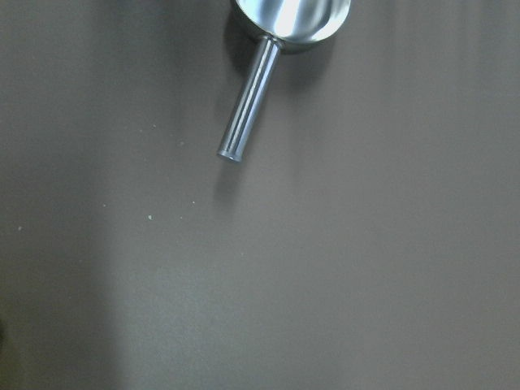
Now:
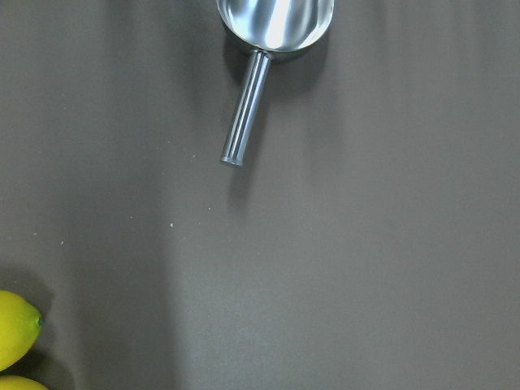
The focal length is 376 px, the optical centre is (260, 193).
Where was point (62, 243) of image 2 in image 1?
[19, 228]
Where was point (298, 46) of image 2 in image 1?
[310, 39]
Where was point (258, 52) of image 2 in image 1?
[268, 39]
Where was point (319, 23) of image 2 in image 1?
[334, 17]
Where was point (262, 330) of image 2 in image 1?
[238, 335]
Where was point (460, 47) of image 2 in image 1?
[460, 62]
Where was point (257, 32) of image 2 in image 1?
[267, 17]
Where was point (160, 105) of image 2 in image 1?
[148, 82]
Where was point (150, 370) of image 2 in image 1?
[112, 375]
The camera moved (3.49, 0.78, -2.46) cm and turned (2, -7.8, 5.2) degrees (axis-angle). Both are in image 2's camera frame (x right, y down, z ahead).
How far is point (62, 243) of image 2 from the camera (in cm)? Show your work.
In image 1: (19, 228)
Lens distortion: small
Corrected for the turn = (19, 228) rotated by (-2, 7.8, -5.2) degrees = (89, 256)
Disparity in x = 89 - 62 = 27 px
Pixels from centre = 89 - 260 = -171 px
Depth = (focal length * move right - pixels from centre * move ahead) / disparity = (376 * 3.49 - (-171) * (-2.46)) / 27 = (1312.24 - 420.66) / 27 = 891.58 / 27 = 33.0 cm
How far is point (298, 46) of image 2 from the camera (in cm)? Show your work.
In image 1: (310, 39)
Lens distortion: small
Corrected for the turn = (310, 39) rotated by (-2, 7.8, -5.2) degrees = (348, 44)
Disparity in x = 348 - 298 = 50 px
Pixels from centre = 348 - 260 = 88 px
Depth = (focal length * move right - pixels from centre * move ahead) / disparity = (376 * 3.49 - 88 * (-2.46)) / 50 = (1312.24 - (-216.48)) / 50 = 1528.72 / 50 = 30.6 cm
